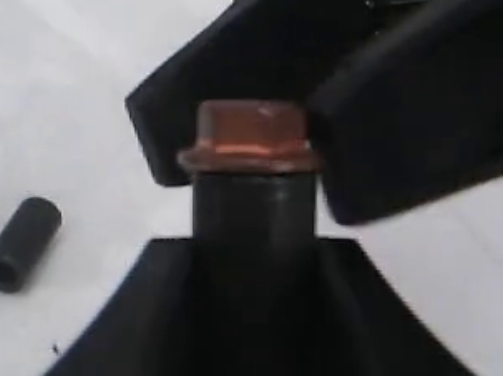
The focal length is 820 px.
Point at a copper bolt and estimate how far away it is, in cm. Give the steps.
Pixel: (246, 138)
Opposite edges: (247, 172), (249, 99)
Size in the image = sqrt((249 - 247)**2 + (172 - 99)**2) = 73 px
Physical size ~ 1.0 cm
Depth = focal length * physical size / size in the image = 820 * 1.0 / 73 = 11.2 cm
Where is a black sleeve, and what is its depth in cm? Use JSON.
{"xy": [246, 279], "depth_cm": 10.6}
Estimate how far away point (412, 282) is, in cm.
39.3
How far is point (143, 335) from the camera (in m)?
0.087
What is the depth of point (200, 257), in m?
0.109
